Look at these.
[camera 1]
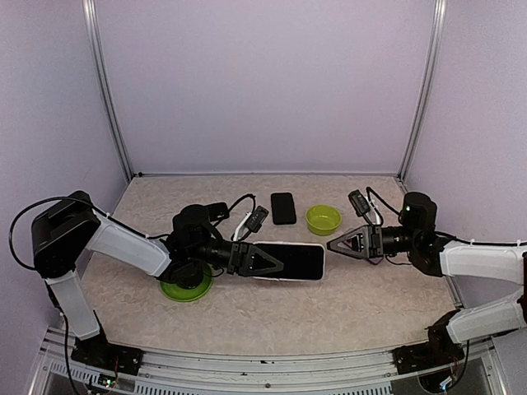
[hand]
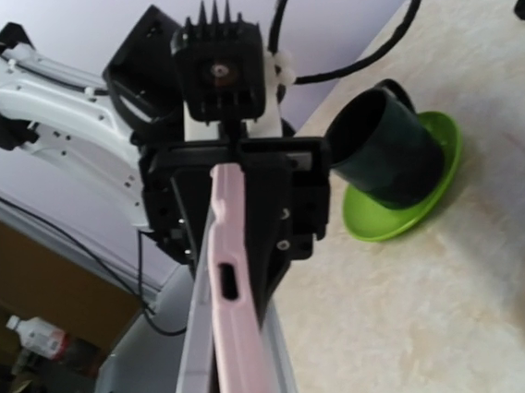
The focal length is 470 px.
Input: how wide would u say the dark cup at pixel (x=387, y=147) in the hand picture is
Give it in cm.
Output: approximately 8.5cm
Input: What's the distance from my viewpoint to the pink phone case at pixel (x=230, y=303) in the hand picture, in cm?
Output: approximately 13.1cm
